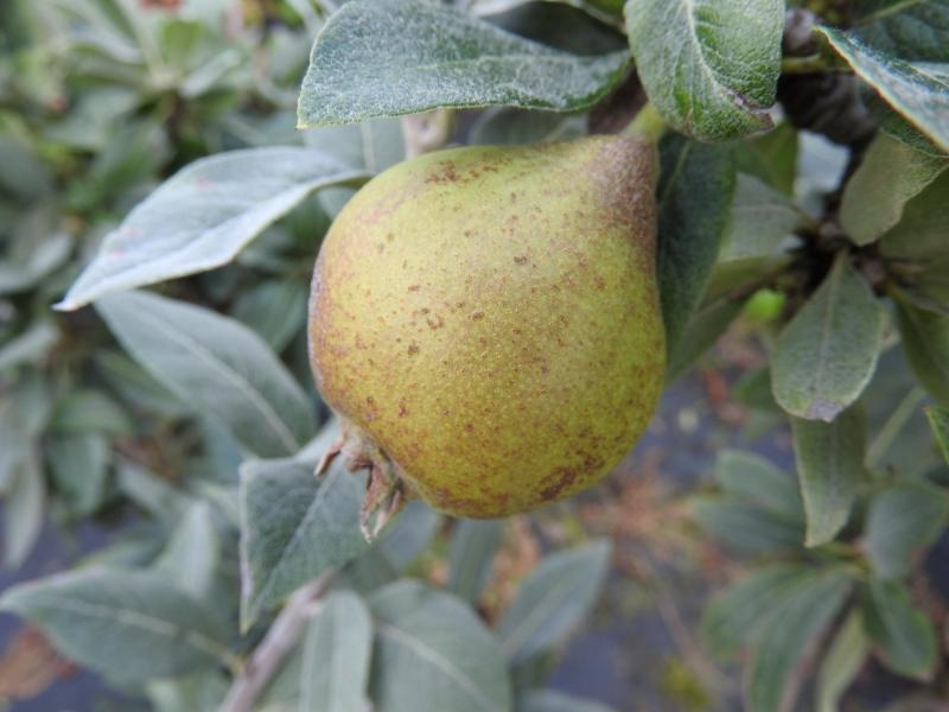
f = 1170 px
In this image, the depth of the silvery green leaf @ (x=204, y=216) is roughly 13.8 cm.
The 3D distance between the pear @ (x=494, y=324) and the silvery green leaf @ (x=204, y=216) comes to 4.1 cm.
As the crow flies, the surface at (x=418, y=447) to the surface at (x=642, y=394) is 2.4 cm.
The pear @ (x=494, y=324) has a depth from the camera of 11.8 cm.
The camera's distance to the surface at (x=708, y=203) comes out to 13.6 cm.
